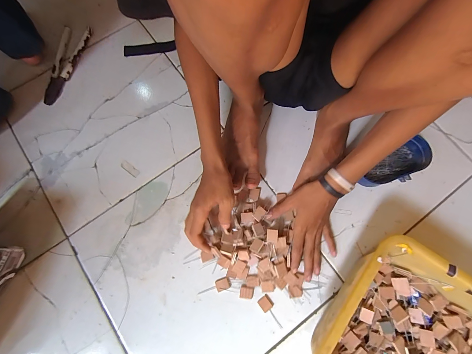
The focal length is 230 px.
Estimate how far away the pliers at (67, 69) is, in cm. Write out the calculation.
Edge pixels: (70, 29), (43, 103)
Physical size across the line of sight: about 19.3 cm
Size in pixels = sqrt((70 - 43)^2 + (103 - 29)^2) = 79 px
Depth = focal length * physical size / size in pixels = 230 * 19.3 / 79 = 56.2 cm
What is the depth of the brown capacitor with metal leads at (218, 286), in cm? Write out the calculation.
Edge pixels: (198, 293), (231, 281)
Physical size across the line of sight: about 6.7 cm
Size in pixels = sqrt((231 - 198)^2 + (293 - 281)^2) = 35 px
Depth = focal length * physical size / size in pixels = 230 * 6.7 / 35 = 44.0 cm
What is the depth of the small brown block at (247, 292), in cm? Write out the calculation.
Edge pixels: (245, 285), (245, 299)
Physical size across the line of sight: about 2.7 cm
Size in pixels = 299 - 285 = 14 px
Depth = focal length * physical size / size in pixels = 230 * 2.7 / 14 = 44.4 cm
